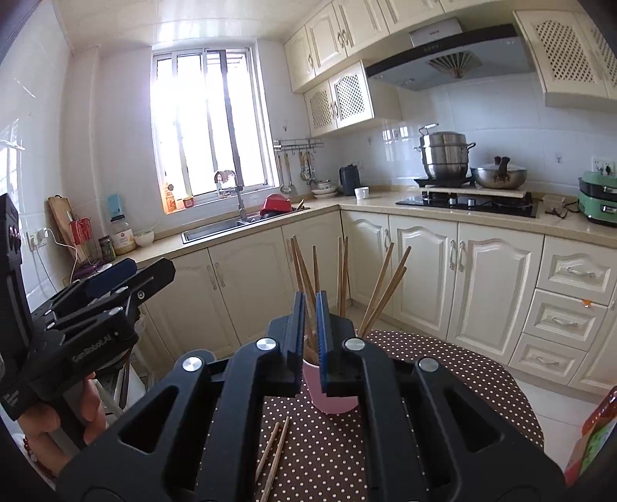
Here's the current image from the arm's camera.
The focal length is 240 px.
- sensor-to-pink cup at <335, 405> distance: 257 mm
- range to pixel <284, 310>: 1389 mm
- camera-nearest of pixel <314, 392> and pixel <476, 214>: pixel <314, 392>
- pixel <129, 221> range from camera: 1237 mm
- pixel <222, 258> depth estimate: 1137 mm
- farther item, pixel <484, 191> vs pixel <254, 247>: pixel <254, 247>
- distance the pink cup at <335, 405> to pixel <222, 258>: 1005 mm
